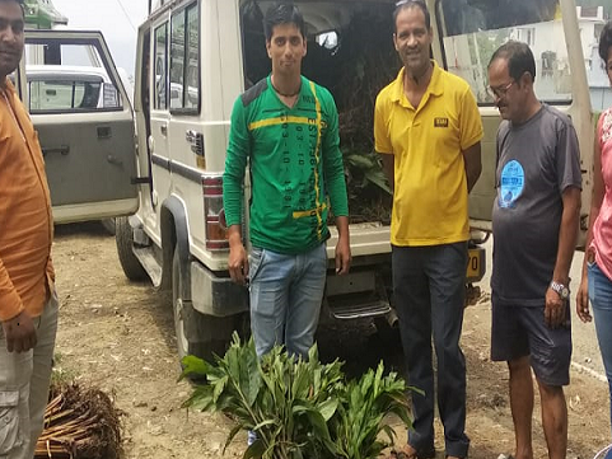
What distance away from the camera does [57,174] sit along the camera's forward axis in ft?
23.3

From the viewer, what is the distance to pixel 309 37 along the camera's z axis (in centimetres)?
592

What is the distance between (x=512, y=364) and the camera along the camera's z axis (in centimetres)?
363

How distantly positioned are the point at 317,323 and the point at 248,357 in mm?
897

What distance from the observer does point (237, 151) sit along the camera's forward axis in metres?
3.90

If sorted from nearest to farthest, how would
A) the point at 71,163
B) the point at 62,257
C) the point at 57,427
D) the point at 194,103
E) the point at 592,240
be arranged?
the point at 592,240, the point at 57,427, the point at 194,103, the point at 71,163, the point at 62,257

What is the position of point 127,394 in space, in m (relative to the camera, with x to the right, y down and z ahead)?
(-1.17, 1.09, 5.33)

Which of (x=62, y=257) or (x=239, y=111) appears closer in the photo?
(x=239, y=111)

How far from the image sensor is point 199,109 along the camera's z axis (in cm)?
466

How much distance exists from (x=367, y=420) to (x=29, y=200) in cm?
156

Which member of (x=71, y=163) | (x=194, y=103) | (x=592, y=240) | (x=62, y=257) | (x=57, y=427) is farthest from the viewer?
(x=62, y=257)

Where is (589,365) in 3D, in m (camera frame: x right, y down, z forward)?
(2.00, 0.96, 5.39)

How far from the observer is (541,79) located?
4.10 m

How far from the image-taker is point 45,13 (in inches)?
493

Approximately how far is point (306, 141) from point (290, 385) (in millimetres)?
1239

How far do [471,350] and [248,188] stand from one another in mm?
2343

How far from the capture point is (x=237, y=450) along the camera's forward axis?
435 centimetres

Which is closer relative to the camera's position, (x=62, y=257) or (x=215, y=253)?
(x=215, y=253)

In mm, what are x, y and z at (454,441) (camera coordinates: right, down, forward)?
(734, 1050, 3830)

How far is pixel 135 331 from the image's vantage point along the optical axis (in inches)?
268

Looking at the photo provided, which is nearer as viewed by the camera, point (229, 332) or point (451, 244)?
point (451, 244)

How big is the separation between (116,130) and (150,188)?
655mm

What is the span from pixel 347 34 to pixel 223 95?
5.47 feet
